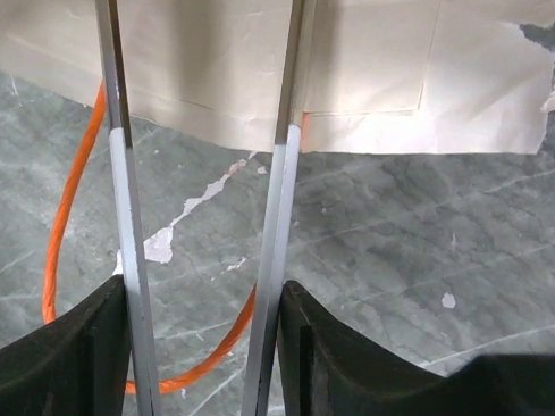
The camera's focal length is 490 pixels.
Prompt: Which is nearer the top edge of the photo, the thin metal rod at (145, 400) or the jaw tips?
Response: The jaw tips

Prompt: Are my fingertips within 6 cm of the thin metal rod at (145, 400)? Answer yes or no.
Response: Yes

